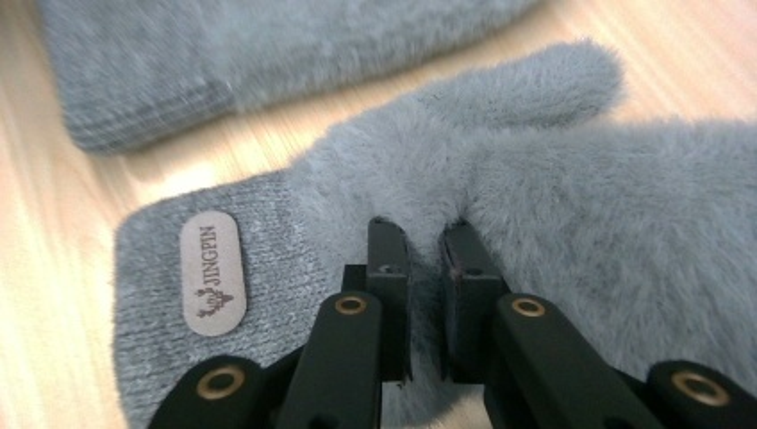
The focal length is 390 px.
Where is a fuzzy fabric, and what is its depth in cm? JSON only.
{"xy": [166, 63], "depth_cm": 14.1}
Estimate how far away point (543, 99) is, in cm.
10.3
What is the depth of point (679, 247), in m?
0.094
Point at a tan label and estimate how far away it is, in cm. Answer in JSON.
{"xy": [213, 297], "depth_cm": 12.5}
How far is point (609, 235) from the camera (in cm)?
9.5
